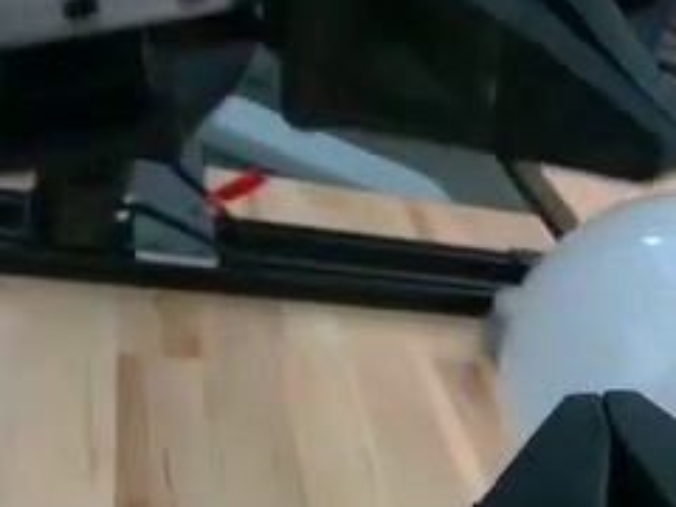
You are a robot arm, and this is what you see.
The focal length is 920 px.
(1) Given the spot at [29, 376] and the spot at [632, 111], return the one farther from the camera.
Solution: spot at [29, 376]
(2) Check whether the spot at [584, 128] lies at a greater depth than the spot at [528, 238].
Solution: No.
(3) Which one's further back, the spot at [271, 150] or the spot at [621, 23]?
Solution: spot at [271, 150]
